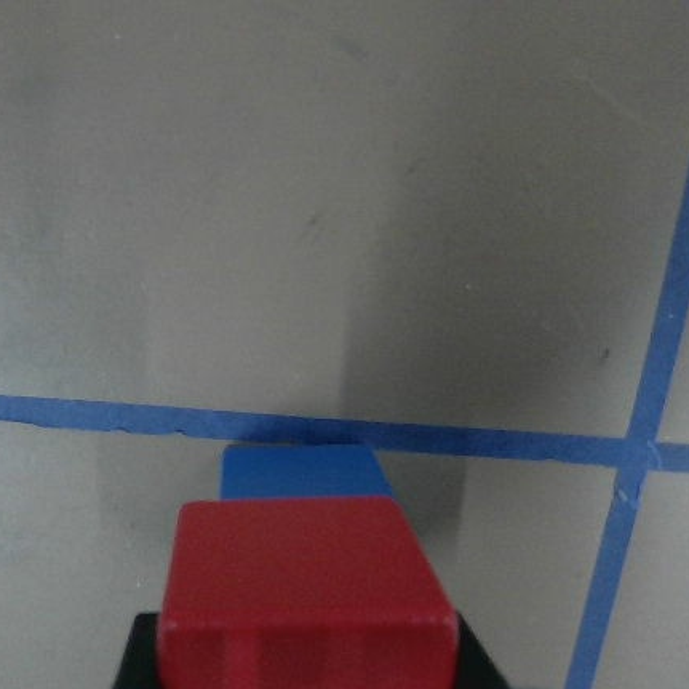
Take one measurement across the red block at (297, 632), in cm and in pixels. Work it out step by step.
Real size: about 4.9 cm
Edges: (159, 632), (456, 632)
Size in the image = 456 - 159 = 297 px
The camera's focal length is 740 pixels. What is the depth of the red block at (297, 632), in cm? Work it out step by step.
Depth = focal length * real size / size in the image = 740 * 4.9 / 297 = 12.2 cm
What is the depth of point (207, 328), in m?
0.230
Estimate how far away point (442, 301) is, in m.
0.228
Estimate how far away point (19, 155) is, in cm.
21.4
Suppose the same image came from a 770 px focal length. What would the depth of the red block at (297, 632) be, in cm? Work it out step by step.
Depth = focal length * real size / size in the image = 770 * 4.9 / 297 = 12.7 cm
